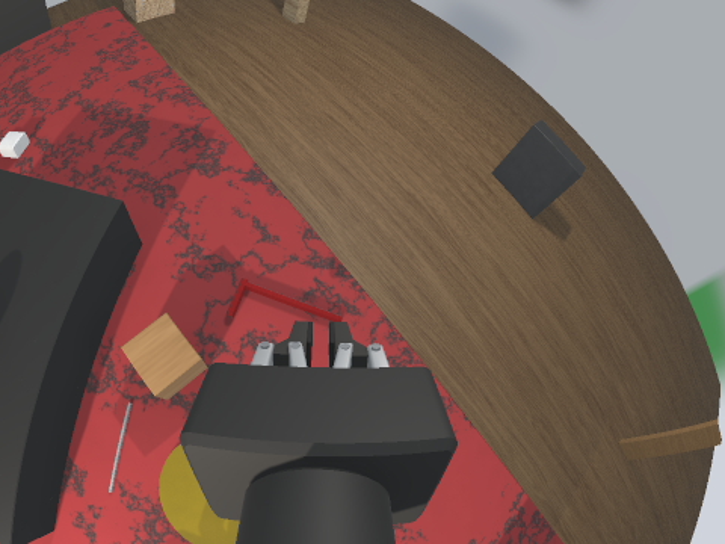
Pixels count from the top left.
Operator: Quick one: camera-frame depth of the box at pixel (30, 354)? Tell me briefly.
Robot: About 0.115 meters from the camera.
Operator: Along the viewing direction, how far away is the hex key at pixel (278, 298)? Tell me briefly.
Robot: It's roughly 0.241 meters from the lens.
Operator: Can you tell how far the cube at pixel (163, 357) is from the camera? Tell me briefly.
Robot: Depth: 0.167 meters.
